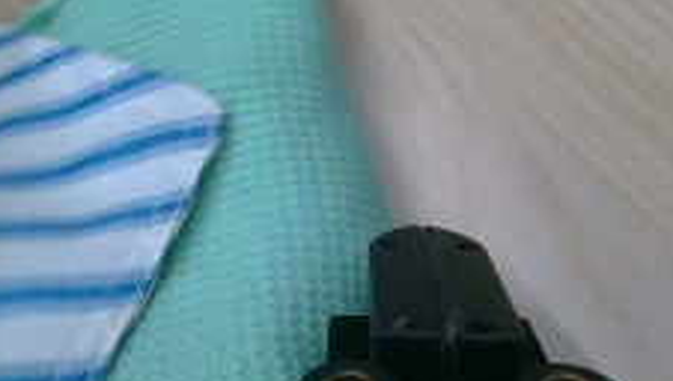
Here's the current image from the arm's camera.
Q1. Camera-to-surface at <471, 66> range in cm? Round it. Write numbers in words.
A1. fifteen centimetres

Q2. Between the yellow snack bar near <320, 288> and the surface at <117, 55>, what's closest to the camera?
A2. yellow snack bar not found

Q3. Find the green weave and give the pixel.
A3. <263, 263>

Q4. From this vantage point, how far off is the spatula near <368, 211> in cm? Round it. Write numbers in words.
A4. can't see any spatula

